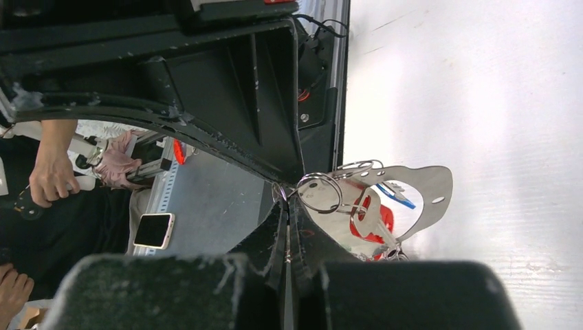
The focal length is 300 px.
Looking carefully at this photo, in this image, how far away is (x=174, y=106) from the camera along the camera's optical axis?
10.1cm

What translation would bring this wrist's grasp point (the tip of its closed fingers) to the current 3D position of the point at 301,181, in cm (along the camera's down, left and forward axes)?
(-1.0, -0.7, 1.4)

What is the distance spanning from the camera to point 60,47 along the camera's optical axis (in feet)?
0.249

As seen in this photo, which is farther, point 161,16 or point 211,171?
point 211,171

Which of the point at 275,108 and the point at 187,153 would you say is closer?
the point at 275,108

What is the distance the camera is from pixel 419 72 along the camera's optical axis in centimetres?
38.1

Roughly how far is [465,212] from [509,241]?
4.3cm

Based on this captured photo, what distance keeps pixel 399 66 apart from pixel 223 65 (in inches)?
13.65

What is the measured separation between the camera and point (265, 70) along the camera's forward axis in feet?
0.446

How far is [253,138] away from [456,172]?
255mm

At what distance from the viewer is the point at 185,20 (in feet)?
0.309

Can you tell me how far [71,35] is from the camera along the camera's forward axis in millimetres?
77

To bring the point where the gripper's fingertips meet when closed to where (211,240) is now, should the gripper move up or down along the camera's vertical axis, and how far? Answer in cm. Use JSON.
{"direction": "down", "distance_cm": 11.7}

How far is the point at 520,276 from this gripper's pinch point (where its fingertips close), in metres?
0.227

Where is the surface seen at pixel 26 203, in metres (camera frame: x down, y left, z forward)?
(0.092, 0.686, 0.760)

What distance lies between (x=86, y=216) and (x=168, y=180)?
364 millimetres

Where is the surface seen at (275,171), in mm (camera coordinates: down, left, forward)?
(2, 8, 150)

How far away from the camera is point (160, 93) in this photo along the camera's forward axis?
3.87 inches

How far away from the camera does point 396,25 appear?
1.423 feet

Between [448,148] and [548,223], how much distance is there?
0.364ft

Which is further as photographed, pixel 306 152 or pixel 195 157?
pixel 195 157

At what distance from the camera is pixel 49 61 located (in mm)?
74

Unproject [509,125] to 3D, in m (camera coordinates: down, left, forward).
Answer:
(-0.042, -0.216, 0.291)

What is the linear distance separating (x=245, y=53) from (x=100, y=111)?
5.8cm

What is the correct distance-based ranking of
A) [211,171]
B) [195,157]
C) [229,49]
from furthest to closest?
[195,157]
[211,171]
[229,49]

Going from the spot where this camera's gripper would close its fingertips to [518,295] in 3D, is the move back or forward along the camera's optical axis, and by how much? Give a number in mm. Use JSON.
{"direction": "forward", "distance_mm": 93}

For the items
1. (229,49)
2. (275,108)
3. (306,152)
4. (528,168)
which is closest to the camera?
(229,49)
